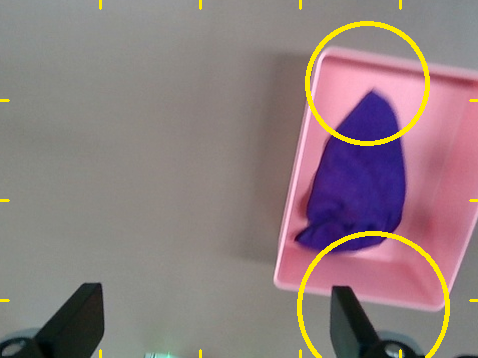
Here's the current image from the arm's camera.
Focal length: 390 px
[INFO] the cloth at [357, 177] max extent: 23.8 centimetres
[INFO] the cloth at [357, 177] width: 13.1 centimetres
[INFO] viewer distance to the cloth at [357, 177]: 56.1 centimetres
